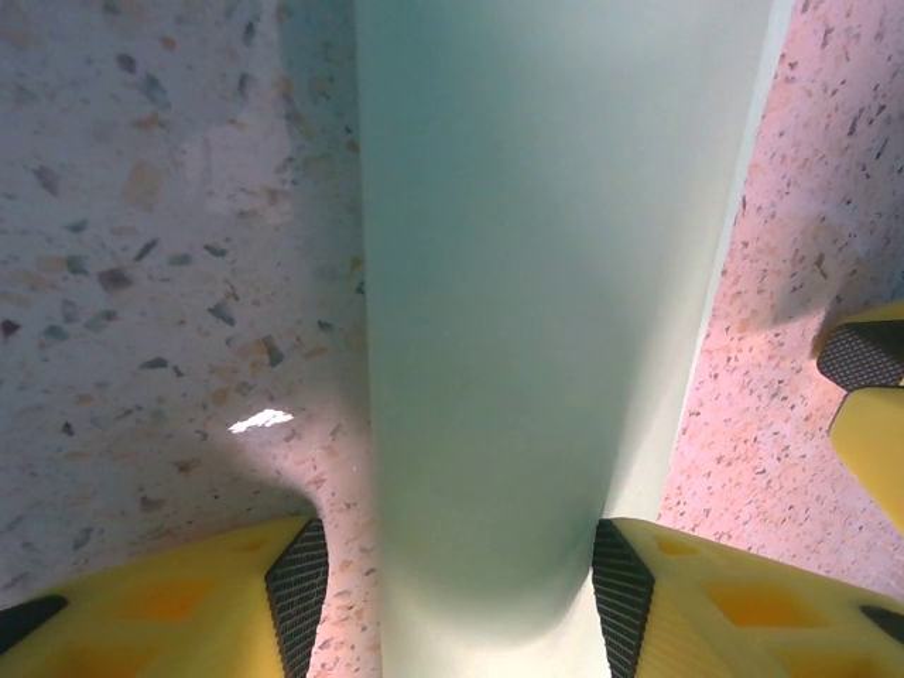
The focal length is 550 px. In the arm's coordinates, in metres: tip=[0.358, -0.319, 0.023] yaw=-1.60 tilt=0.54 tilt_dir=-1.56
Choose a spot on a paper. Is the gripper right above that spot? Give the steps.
Paper: at (550, 212)
Spot straight below the gripper: (437, 512)
Error right in the picture ~ 0.021 m
Error up in the picture ~ 0.052 m
Picture right, in the arm's axes = (cos(yaw), sin(yaw)) = (cos(-1.60), sin(-1.60)) = (-0.029, -1.000)
Picture up, in the arm's axes = (-sin(yaw), cos(yaw)) = (1.000, -0.029)
Move = error right * picture right + error up * picture up = 0.021 * (-0.029, -1.000) + 0.052 * (1.000, -0.029) = (0.051, -0.023) m
Target = tip + move = (0.358, -0.319) + (0.051, -0.023) = (0.409, -0.342) m
Distance to move = sqrt(0.051**2 + (-0.023)**2) = 0.056 m
Lined up (within 0.02 m)? 0.056 >= 0.02, so no
